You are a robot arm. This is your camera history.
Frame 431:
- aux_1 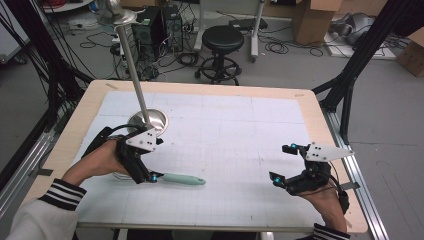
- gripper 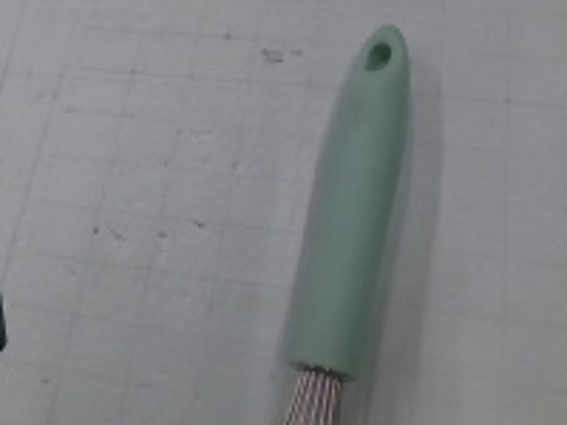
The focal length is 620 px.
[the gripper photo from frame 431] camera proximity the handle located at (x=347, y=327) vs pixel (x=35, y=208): handle located at (x=347, y=327)
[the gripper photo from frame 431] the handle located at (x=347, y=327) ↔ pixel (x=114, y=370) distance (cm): 8.2
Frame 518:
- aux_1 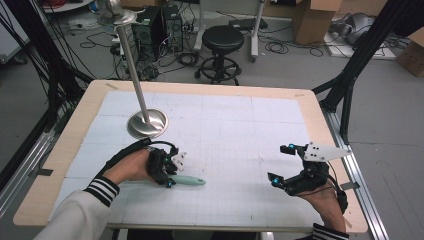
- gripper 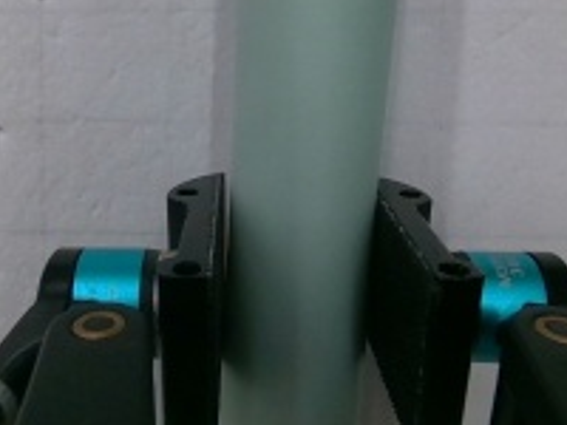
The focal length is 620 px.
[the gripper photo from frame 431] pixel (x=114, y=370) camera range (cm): 20.5
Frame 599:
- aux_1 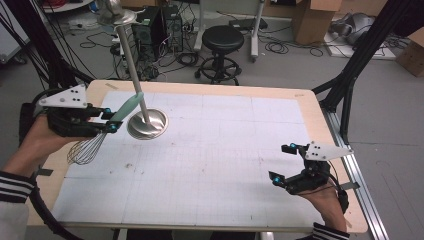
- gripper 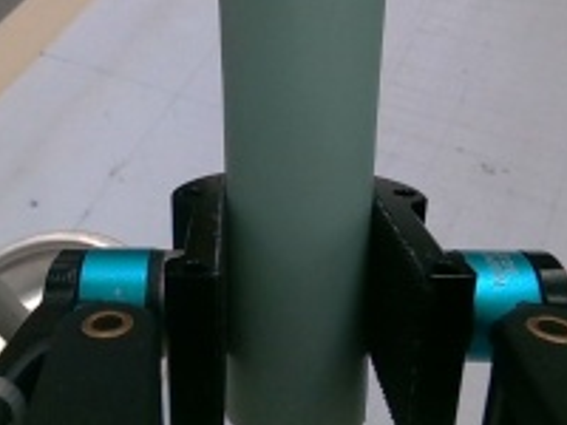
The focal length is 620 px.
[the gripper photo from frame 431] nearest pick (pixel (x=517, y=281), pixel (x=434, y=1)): pixel (x=517, y=281)
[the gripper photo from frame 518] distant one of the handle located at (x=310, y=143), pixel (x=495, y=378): pixel (x=495, y=378)
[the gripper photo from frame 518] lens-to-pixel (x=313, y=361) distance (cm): 8.5
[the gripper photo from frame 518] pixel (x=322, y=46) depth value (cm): 8.0
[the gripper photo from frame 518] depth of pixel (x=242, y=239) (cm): 8.5
